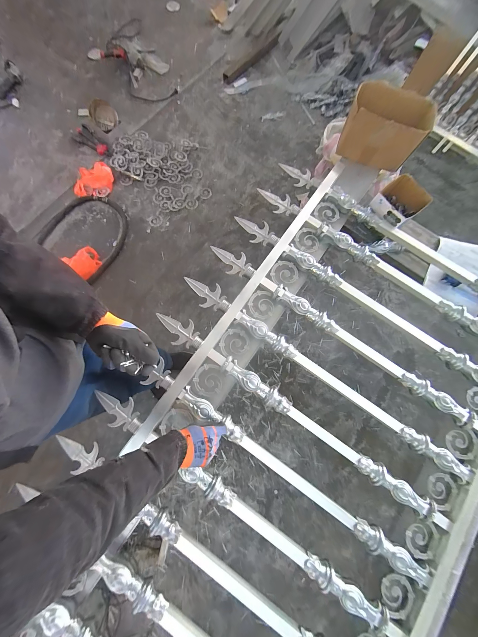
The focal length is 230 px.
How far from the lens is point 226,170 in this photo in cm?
157.7

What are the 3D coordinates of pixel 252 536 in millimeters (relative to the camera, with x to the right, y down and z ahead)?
(72, 1121, 1170)

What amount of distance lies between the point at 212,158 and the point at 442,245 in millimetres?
1383

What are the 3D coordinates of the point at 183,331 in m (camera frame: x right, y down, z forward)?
(-0.164, 0.039, 0.668)

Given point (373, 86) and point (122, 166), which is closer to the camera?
point (373, 86)

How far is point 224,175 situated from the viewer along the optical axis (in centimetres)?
155.6

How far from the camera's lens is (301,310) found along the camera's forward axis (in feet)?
2.22

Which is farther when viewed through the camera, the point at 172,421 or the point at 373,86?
the point at 373,86

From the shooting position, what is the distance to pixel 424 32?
162.3cm

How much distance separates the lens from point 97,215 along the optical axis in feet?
4.76

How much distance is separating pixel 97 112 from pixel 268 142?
1.12 metres

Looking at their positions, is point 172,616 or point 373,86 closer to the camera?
point 172,616

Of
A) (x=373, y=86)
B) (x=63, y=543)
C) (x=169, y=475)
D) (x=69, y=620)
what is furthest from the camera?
(x=373, y=86)

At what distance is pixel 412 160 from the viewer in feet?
5.53

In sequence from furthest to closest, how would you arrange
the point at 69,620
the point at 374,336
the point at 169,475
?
the point at 374,336, the point at 69,620, the point at 169,475

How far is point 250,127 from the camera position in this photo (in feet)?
5.44

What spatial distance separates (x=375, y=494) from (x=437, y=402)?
2.737ft

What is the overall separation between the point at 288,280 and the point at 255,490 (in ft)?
3.59

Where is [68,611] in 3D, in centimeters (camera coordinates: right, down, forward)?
(-38.7, 66.5, 51.5)

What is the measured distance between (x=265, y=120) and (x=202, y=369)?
188.9 cm

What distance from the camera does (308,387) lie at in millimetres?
1298

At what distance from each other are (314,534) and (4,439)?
1402 mm

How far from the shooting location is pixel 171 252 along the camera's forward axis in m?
1.43
